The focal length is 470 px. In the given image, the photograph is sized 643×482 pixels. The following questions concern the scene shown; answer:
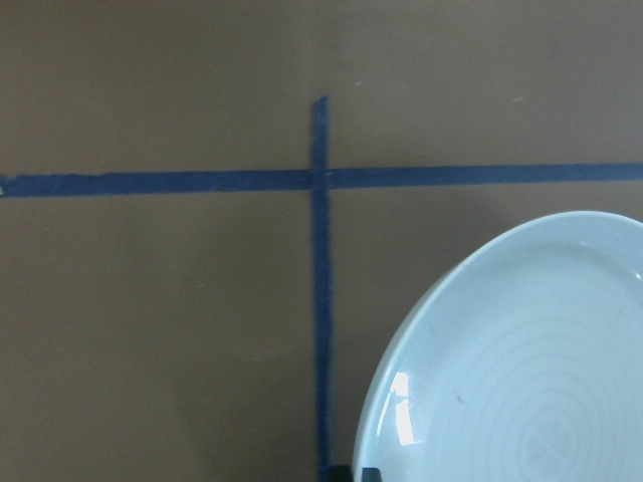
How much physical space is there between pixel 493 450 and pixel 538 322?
5.4 cm

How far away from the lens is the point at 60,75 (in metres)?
0.194

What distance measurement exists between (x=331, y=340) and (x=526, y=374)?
3.30 inches

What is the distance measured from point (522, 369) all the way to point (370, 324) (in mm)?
67

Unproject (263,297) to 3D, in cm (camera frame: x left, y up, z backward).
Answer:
(2.6, -2.5, -20.9)

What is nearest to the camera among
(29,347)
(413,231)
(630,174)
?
(29,347)

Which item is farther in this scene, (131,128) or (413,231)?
(413,231)

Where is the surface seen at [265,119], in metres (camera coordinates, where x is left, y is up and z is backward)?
(0.025, 0.056, -0.211)

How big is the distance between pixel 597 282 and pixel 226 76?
18.3 centimetres

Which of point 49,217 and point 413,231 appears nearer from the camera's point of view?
point 49,217

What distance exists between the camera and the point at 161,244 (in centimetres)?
20.0

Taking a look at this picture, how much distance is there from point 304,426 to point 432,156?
141 mm

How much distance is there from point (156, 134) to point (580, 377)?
20.9cm

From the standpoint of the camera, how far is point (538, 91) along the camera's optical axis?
0.793 ft

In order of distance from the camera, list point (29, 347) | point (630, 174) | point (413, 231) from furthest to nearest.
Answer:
point (630, 174) → point (413, 231) → point (29, 347)

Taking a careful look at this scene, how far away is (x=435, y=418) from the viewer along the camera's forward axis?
180 millimetres

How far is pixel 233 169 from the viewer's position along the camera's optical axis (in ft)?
0.681

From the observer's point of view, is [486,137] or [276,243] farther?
[486,137]

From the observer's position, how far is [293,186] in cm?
21.4

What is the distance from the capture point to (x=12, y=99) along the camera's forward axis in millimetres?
190

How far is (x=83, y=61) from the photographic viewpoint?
0.644 ft

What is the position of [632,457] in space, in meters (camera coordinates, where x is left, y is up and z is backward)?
(-0.138, -0.095, -0.205)

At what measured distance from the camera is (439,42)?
23.0cm
